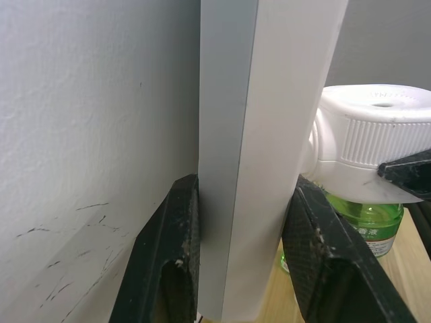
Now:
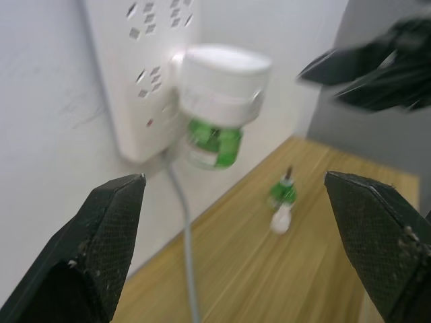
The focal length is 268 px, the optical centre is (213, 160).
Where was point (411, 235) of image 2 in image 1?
on the gripper
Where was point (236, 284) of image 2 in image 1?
out of view
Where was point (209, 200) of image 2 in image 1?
hidden
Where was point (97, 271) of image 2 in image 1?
on the gripper
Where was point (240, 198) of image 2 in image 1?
hidden
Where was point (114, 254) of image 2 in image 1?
on the gripper
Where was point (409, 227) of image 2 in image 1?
on the gripper
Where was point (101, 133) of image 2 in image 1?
hidden
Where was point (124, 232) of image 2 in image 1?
on the gripper
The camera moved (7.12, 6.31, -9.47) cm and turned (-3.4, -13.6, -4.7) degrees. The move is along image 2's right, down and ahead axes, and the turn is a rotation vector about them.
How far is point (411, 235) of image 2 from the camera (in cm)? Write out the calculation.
Same point in image 1: it moves with the camera, so can't triangulate
Depth by eye ≈ 6.1 cm
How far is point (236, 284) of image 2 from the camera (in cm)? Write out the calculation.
Same point in image 1: out of view, so can't triangulate
Depth by eye ≈ 31.0 cm
